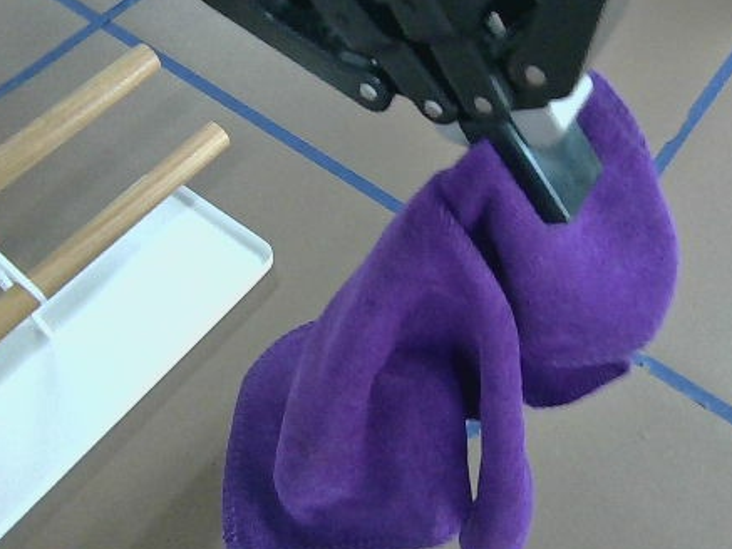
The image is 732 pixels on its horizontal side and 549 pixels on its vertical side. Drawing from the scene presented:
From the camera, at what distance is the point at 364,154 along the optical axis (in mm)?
526

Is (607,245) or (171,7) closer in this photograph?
(607,245)

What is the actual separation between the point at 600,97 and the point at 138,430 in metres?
0.34

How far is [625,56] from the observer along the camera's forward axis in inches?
22.52

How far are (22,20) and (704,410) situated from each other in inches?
21.45

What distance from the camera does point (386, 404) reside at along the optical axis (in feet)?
0.70

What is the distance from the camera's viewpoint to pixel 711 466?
0.41 meters

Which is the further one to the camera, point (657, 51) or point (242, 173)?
point (657, 51)

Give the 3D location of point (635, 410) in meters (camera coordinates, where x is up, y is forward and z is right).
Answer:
(-0.077, 0.431, 0.153)

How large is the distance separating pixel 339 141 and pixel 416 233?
0.36 meters

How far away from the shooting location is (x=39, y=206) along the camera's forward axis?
1.663 feet

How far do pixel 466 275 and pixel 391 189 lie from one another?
333 mm

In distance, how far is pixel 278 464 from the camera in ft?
0.76

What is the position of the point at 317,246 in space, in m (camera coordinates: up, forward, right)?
(0.017, 0.490, -0.030)

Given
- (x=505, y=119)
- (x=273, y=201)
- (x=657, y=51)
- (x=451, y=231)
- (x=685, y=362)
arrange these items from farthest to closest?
(x=657, y=51)
(x=273, y=201)
(x=685, y=362)
(x=451, y=231)
(x=505, y=119)

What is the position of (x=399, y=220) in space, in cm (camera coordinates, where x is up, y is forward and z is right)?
(1.3, 18.9, 0.8)

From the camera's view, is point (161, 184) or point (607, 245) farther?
point (161, 184)

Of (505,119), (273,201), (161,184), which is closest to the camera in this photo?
(505,119)

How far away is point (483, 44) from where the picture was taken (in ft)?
0.47

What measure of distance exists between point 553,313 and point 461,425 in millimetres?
51

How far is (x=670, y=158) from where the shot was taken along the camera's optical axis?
52.2cm

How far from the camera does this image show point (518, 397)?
0.626 ft

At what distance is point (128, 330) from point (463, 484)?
29.1 cm
